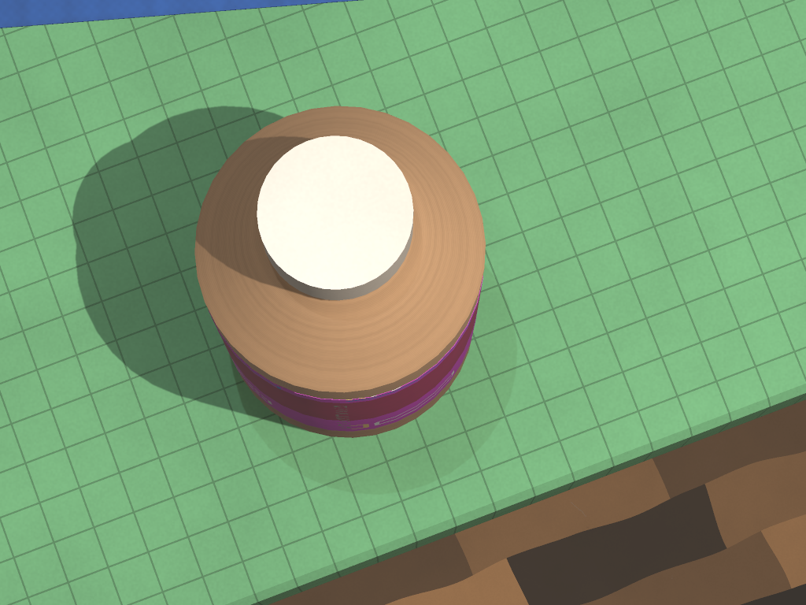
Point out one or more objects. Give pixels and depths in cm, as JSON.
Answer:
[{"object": "bottle", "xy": [342, 269], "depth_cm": 50.0}]

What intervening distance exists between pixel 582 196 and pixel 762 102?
0.163 ft

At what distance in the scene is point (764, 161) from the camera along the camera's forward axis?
63.2 cm

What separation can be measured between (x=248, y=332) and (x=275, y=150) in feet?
0.122

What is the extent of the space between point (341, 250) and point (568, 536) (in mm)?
815

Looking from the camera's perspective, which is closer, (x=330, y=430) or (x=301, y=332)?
(x=301, y=332)

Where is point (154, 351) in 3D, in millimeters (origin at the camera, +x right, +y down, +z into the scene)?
(-59, 12, 625)

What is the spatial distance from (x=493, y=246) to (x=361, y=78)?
5.2cm

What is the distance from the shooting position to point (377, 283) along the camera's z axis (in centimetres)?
50.6

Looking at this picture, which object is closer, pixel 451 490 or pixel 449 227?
pixel 449 227

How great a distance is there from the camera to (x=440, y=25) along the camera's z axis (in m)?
0.637

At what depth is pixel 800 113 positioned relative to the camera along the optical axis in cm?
63.4

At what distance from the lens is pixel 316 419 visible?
590mm

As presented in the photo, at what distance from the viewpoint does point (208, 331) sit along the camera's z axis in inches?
24.63

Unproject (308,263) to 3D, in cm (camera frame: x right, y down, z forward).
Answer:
(-1.8, -0.7, 50.0)

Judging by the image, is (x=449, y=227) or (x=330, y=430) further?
(x=330, y=430)

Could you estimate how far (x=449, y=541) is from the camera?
130.0 cm

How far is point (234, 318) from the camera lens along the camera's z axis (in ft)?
1.746
